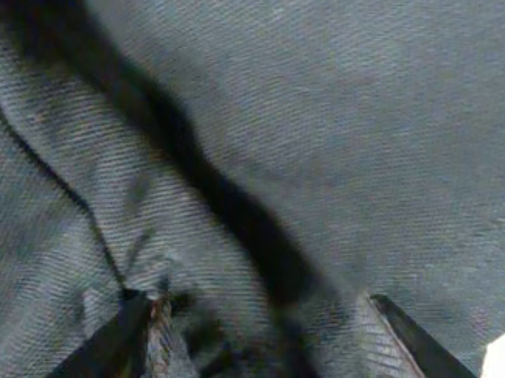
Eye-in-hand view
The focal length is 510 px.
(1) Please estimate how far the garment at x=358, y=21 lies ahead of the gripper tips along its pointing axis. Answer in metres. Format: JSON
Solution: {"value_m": 0.017}
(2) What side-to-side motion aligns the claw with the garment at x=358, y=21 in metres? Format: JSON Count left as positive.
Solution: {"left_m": -0.017}
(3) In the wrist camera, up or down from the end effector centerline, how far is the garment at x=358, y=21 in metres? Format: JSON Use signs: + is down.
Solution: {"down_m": -0.052}
